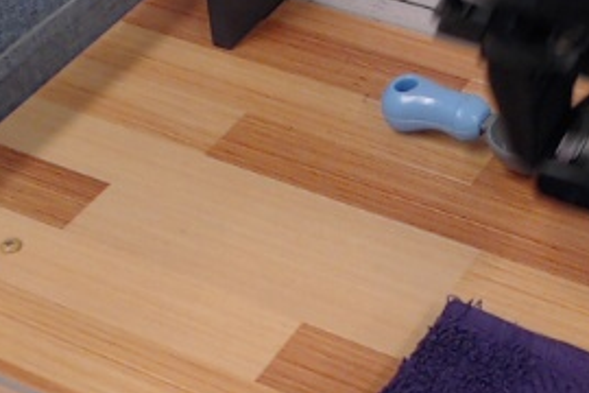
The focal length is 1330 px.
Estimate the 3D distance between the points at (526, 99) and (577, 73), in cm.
1.6
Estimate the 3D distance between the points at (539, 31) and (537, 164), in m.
0.045
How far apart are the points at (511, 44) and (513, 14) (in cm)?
0.9
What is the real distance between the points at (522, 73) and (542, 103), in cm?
2.0
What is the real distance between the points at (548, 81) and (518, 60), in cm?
2.6
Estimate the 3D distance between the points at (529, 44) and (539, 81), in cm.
1.4
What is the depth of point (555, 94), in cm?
39.3
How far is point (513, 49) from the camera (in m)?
0.363
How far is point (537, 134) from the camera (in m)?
0.390
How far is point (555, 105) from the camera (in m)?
0.396
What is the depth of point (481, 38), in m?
0.378
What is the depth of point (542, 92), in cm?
38.2
